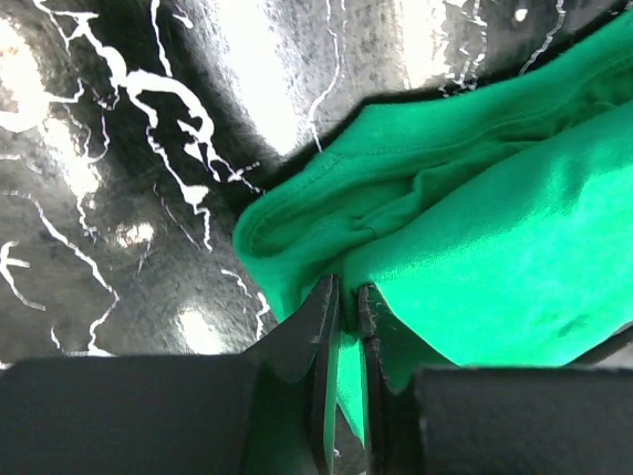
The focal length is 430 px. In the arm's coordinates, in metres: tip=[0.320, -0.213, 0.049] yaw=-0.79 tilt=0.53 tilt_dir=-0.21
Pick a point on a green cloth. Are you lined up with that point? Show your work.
Green cloth: pixel (505, 209)
Going straight down, the gripper lands at: (350, 289)
Gap right in the picture ≈ 0.061 m
Gap up in the picture ≈ 0.020 m
Picture right, in the arm's axes = (cos(yaw), sin(yaw)) = (cos(-0.79), sin(-0.79)) = (0.704, -0.710)
Picture up, in the arm's axes = (-sin(yaw), cos(yaw)) = (0.710, 0.704)
Move = gap right · picture right + gap up · picture up = 0.061 · (0.704, -0.710) + 0.020 · (0.710, 0.704) = (0.057, -0.029) m
New position = tip + move = (0.320, -0.213) + (0.057, -0.029) = (0.377, -0.242) m
Distance to move = √(0.057² + (-0.029)²) = 0.064 m
Lined up (within 0.02 m)? 0.064 ≥ 0.02, so no
